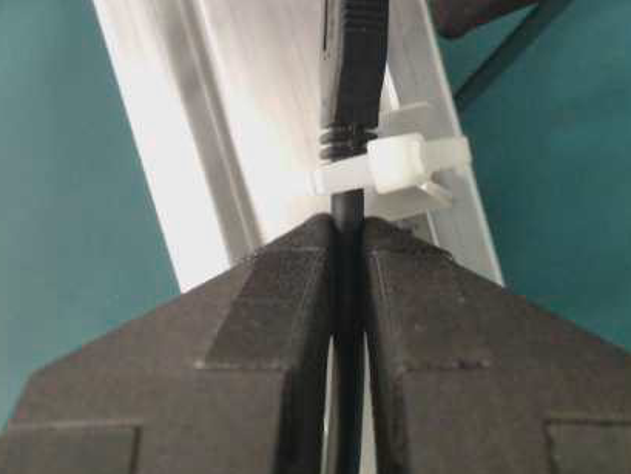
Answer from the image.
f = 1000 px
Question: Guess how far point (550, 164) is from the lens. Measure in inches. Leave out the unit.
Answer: 8.6

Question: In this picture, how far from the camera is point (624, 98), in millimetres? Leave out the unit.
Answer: 216

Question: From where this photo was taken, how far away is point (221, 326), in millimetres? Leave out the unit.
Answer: 99

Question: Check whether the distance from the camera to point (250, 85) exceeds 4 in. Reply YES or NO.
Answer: YES

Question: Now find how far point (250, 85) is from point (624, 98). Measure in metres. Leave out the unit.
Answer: 0.084

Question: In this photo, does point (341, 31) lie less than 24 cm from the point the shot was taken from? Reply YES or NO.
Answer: YES

